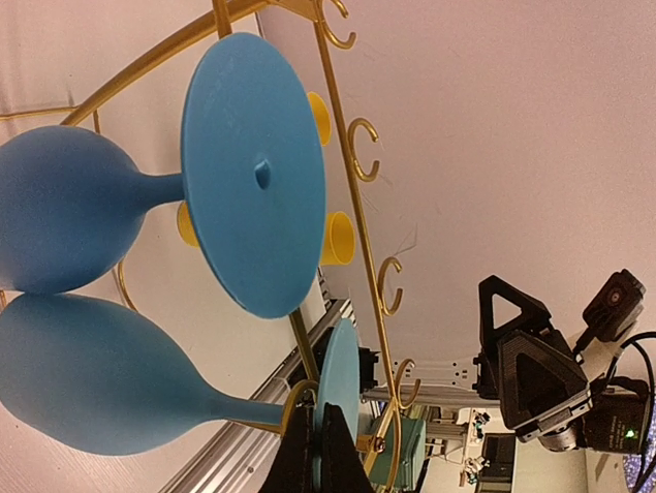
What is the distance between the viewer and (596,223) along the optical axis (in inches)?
21.76

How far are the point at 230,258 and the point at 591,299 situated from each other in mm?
806

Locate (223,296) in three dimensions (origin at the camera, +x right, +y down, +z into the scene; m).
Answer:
(-0.163, 0.078, 0.531)

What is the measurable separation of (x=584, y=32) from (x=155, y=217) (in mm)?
770

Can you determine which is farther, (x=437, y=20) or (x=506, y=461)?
(x=506, y=461)

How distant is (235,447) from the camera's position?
1.630 feet

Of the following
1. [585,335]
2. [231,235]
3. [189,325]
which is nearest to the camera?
[231,235]

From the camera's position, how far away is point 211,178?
0.066 meters

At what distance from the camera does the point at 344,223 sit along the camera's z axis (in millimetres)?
560

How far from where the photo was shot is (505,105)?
0.555 meters

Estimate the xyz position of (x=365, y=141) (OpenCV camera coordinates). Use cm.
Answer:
(7.6, -21.4, 69.4)

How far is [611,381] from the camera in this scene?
0.218 metres

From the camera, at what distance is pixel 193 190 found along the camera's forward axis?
6.1 centimetres

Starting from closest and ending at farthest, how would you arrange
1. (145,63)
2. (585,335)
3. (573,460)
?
(145,63)
(585,335)
(573,460)

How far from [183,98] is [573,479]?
18.463 feet

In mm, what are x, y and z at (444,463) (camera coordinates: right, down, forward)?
(1543, 2843, 3846)

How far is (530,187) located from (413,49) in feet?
1.129

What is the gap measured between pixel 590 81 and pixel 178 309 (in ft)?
2.565

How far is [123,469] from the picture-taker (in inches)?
12.93

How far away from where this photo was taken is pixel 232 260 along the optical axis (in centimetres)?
7.2

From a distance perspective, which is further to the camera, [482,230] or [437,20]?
[482,230]

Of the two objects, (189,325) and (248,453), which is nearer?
(189,325)

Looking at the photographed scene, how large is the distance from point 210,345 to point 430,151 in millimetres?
526
